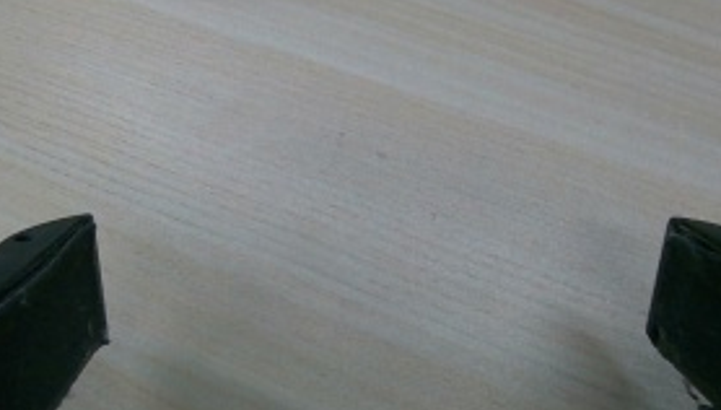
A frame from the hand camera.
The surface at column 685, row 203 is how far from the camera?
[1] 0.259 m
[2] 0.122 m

[2] 0.122 m

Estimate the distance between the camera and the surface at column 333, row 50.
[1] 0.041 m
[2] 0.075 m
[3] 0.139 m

[3] 0.139 m

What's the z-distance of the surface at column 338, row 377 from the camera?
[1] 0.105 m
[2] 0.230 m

[1] 0.105 m

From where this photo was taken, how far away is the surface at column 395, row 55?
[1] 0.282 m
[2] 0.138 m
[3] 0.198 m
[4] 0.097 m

[2] 0.138 m

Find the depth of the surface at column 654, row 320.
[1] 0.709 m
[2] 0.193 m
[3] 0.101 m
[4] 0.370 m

[3] 0.101 m

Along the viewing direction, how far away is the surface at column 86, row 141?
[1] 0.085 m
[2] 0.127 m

[2] 0.127 m

